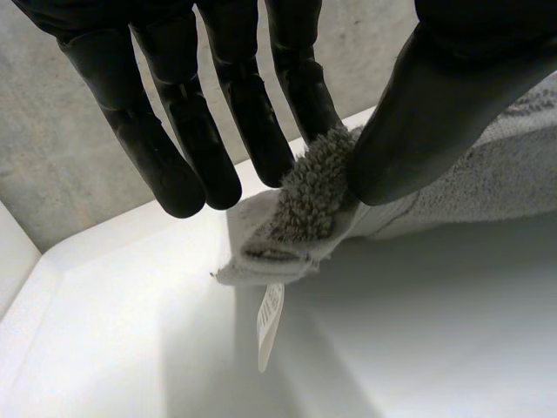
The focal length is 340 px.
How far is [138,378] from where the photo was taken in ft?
0.833

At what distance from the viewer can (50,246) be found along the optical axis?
23.49 inches

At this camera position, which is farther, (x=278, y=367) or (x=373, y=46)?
(x=373, y=46)

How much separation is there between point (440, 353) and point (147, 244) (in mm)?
361

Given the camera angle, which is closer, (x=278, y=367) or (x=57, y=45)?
(x=278, y=367)

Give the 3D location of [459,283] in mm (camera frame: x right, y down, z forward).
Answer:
(130, 51, 244)

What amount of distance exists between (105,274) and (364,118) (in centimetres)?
53.3

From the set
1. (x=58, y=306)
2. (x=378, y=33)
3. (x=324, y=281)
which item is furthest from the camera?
(x=378, y=33)

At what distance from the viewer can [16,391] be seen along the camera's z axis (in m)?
0.289

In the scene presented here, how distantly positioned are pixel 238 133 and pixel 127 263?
33.4 cm

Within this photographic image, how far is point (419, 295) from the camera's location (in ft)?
0.801

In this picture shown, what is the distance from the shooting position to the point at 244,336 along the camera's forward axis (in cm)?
25.7

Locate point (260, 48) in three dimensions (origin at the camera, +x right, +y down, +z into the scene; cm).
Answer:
(-3.4, -29.6, 61.5)

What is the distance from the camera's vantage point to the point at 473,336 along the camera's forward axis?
208 millimetres

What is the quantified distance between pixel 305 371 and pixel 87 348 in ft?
0.680

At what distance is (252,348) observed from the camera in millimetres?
245

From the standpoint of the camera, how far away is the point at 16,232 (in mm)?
543
